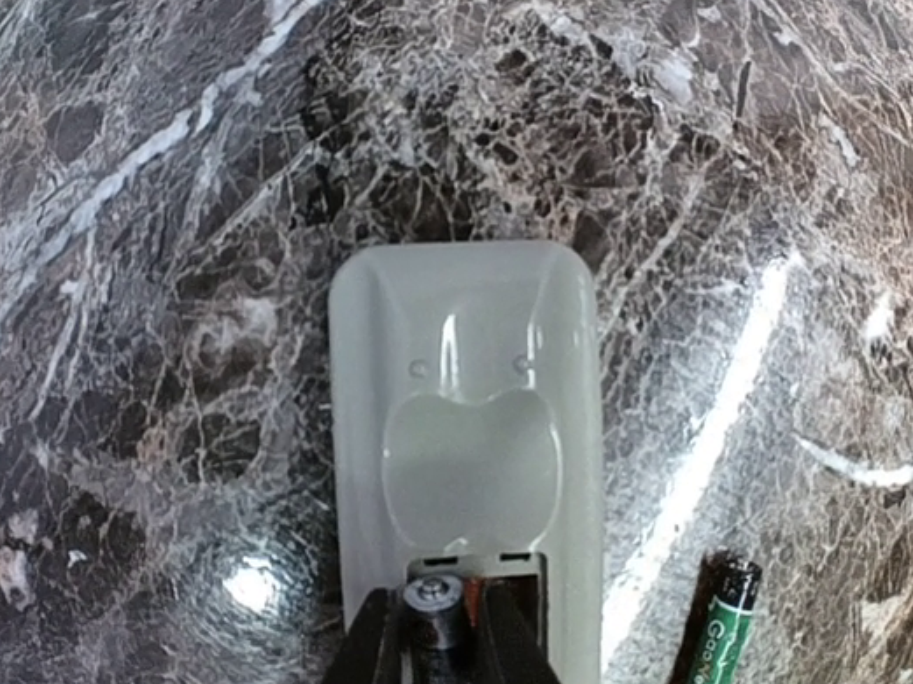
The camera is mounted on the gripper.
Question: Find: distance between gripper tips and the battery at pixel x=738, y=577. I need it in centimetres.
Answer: 6.6

